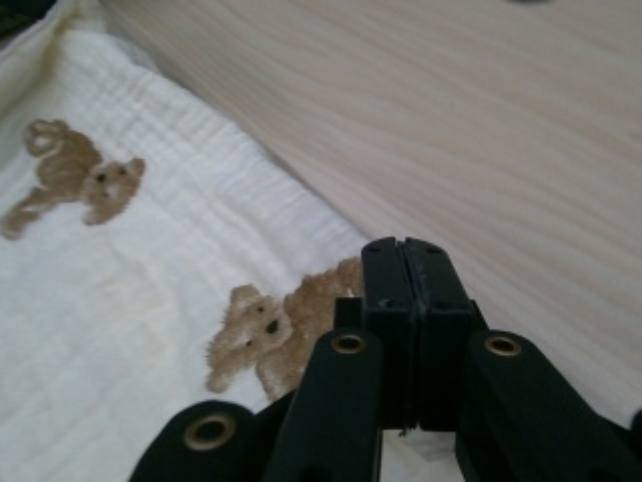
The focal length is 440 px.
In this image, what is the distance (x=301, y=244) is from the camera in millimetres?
194

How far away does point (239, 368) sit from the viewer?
0.17 meters

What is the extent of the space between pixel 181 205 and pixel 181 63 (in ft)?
0.39

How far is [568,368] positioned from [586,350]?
0.01 metres

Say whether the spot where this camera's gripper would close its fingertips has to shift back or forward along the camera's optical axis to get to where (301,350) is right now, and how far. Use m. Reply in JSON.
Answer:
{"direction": "forward", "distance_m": 0.058}

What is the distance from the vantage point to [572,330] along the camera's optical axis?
157 mm

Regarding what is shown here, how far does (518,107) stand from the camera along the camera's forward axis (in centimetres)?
22.2

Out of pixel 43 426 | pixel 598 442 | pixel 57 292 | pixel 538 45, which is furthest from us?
pixel 538 45

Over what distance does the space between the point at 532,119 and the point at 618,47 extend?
8.1 cm

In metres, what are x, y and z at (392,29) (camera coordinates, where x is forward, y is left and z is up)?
(0.274, -0.046, 0.135)

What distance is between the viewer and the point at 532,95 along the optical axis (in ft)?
0.74

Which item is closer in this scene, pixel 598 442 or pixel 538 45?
pixel 598 442

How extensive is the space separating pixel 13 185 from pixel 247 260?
0.483 ft

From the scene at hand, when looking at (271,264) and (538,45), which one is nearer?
(271,264)

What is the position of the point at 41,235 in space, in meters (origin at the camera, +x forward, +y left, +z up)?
(0.224, 0.136, 0.002)

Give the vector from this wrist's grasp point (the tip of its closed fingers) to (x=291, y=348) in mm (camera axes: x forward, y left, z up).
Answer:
(59, 29, -35)

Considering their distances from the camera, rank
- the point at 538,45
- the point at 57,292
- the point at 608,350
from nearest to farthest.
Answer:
the point at 608,350, the point at 57,292, the point at 538,45

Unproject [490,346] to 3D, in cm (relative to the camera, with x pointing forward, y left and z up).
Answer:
(6.6, -2.6, -1.6)

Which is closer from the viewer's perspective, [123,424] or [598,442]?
[598,442]

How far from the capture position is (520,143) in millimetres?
209

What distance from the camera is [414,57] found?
25.6cm

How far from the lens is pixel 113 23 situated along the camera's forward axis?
323 millimetres

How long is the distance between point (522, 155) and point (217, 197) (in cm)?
14.9

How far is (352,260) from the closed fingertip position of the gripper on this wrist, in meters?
0.07

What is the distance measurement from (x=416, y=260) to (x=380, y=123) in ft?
0.51

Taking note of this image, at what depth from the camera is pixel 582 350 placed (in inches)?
6.01

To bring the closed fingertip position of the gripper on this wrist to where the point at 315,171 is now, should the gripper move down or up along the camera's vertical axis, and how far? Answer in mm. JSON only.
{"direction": "up", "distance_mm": 41}
